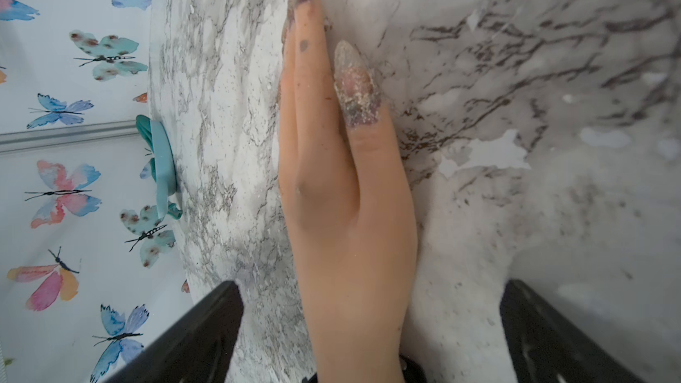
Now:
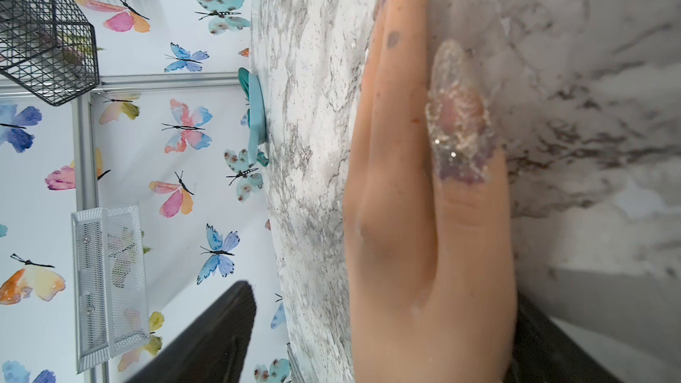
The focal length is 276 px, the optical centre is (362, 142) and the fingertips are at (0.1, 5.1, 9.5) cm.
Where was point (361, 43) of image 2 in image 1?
[276, 85]
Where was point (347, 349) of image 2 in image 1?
[293, 378]
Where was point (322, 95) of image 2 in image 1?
[243, 133]
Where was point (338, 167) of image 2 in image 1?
[266, 196]
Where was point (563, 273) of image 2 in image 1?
[425, 223]
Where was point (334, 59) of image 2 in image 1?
[252, 100]
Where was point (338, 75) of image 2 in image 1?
[257, 114]
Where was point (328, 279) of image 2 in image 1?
[266, 313]
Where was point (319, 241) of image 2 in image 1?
[252, 278]
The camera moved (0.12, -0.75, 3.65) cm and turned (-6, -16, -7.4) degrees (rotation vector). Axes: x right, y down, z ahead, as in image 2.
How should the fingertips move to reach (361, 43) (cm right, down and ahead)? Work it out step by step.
Same point in image 1: (276, 85)
Lens distortion: small
Without the rotation = (276, 85) rotated by (6, 16, 7.4) degrees = (364, 51)
Shift in y = 51 − 43 = 8 px, too small to triangulate
Depth ≈ 16.3 cm
Right of the camera ≈ -0.1 cm
Down from the camera ≈ -5.5 cm
From the fingertips = (right, down, depth) − fingertips = (-0.1, -5.5, 16.3) − (0.1, 5.1, 9.5) = (-0.2, -10.6, 6.8) cm
Between the fingers? no
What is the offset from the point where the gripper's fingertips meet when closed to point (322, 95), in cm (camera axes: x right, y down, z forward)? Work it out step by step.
Same point in image 1: (243, 133)
Lens distortion: small
Without the rotation = (243, 133) rotated by (6, 16, 7.4) degrees = (329, 96)
Shift in x = 329 − 322 = 7 px, too small to triangulate
Depth ≈ 23.7 cm
Right of the camera ≈ -3.5 cm
Down from the camera ≈ -3.7 cm
From the fingertips = (right, down, depth) − fingertips = (-3.5, -3.7, 23.7) − (0.1, 5.1, 9.5) = (-3.6, -8.8, 14.2) cm
Between the fingers? no
